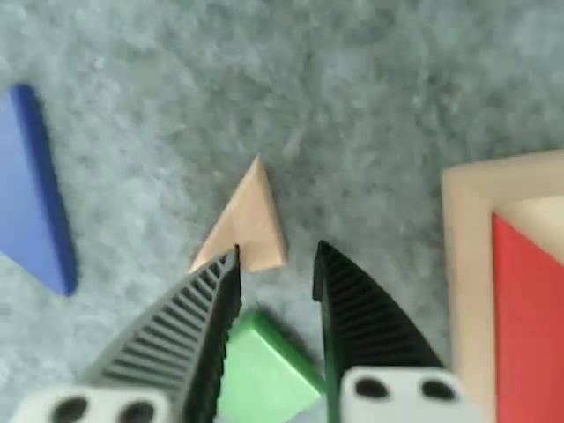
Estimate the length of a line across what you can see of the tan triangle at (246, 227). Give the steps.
Physical span ≈ 2.3 cm
Opposite edges: (222, 213), (286, 251)
Span in pixels = √((286 − 222)² + (251 − 213)²) = 74 px
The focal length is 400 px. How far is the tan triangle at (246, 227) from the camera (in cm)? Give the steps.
Distance from the camera = focal length × physical span ÷ span in pixels = 400 × 2.3 ÷ 74 = 12.4 cm
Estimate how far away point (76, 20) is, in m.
0.111
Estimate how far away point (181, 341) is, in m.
0.087
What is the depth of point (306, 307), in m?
0.132
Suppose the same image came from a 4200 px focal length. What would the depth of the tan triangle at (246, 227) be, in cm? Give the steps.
Distance from the camera = focal length × physical span ÷ span in pixels = 4200 × 2.3 ÷ 74 = 130.5 cm
